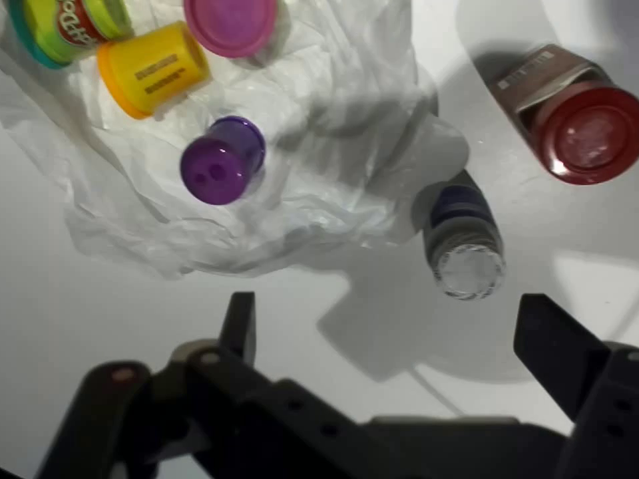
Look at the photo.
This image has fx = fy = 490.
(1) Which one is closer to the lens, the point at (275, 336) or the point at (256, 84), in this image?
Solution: point at (256, 84)
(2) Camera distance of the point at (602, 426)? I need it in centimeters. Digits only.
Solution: 8.8
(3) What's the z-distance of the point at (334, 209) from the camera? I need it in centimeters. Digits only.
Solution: 33.0
